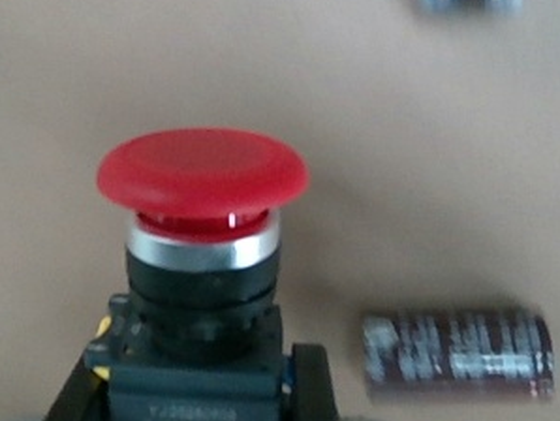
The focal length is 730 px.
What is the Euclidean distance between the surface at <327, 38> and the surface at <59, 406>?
6.1 inches

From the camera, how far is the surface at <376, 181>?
10.2 inches

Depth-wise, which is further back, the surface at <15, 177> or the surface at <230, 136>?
the surface at <15, 177>

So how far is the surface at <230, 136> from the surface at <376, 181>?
4.5 inches

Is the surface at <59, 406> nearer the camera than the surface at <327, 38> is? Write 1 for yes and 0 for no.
1

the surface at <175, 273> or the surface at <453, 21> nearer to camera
the surface at <175, 273>

